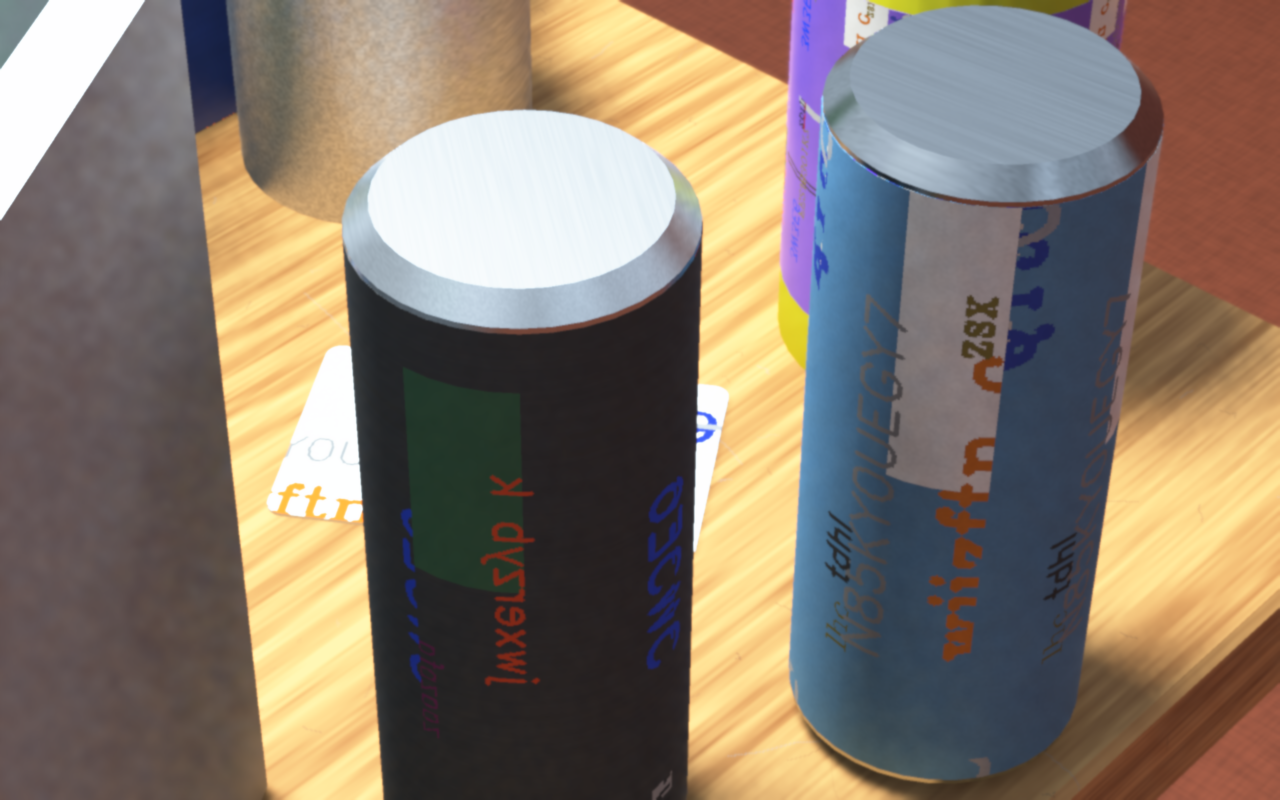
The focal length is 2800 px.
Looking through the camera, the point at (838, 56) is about 21 in away.
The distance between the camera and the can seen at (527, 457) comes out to 16 in.
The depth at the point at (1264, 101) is 73 in.
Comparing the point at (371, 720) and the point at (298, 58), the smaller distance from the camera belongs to the point at (371, 720).
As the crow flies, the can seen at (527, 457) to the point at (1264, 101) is 60 in.
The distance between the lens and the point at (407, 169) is 16 in.
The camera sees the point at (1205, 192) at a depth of 70 in.
